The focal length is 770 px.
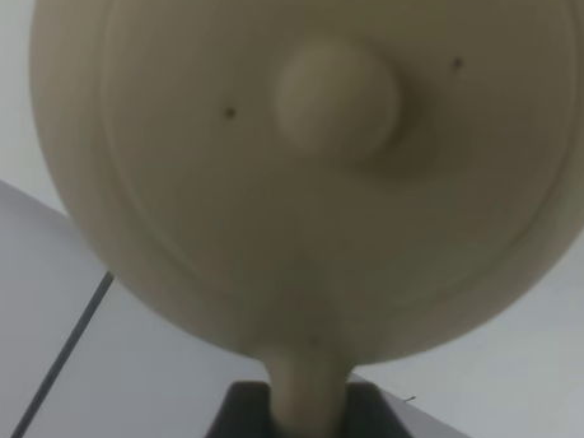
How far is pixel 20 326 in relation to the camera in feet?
1.277

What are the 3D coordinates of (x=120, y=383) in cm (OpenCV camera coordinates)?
(-8.9, 8.5, 40.1)

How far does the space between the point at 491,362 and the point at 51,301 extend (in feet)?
0.696

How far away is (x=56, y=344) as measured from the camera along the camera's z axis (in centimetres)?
39.3

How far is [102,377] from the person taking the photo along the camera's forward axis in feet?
1.310

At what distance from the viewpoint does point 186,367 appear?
400 mm

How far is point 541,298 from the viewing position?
0.309 m

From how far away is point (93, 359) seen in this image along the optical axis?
396 millimetres

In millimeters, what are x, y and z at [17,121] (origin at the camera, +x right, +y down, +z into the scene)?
(-111, -39, 312)

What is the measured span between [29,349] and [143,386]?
6.0 centimetres

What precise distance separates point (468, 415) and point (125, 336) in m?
0.172

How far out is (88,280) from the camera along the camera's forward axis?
386 mm

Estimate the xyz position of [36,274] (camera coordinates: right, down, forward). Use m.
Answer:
(-0.126, 0.027, 0.381)

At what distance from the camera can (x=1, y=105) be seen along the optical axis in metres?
0.305

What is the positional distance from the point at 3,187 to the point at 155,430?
0.149 meters

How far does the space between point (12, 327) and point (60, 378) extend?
1.42 inches

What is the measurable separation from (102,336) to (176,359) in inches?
1.54

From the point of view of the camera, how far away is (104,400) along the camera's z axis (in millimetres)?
403
